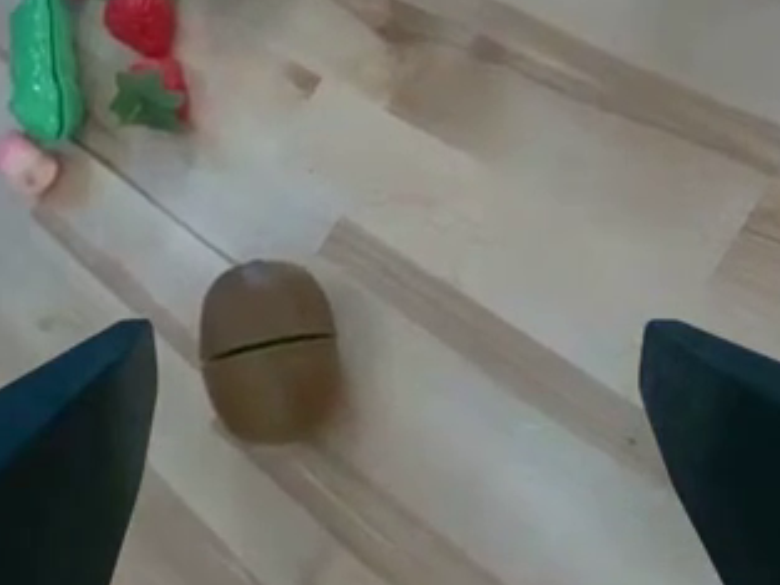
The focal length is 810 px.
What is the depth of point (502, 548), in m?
0.263
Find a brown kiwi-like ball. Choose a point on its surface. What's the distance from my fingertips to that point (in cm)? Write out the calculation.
Where the fingertips would meet: pixel (424, 352), depth ≈ 10.9 cm
Brown kiwi-like ball: pixel (267, 329), depth ≈ 27.6 cm
Ahead = object depth - fingertip depth = 27.6 - 10.9 = 16.7 cm
Right of the fingertips ≈ -3.7 cm
Down from the fingertips ≈ 2.1 cm
Straight-line distance = √(ahead² + right² + down²) = √(16.7² + (-3.7)² + 2.1²) = 17.2 cm
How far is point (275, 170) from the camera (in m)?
0.344
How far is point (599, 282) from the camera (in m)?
0.270
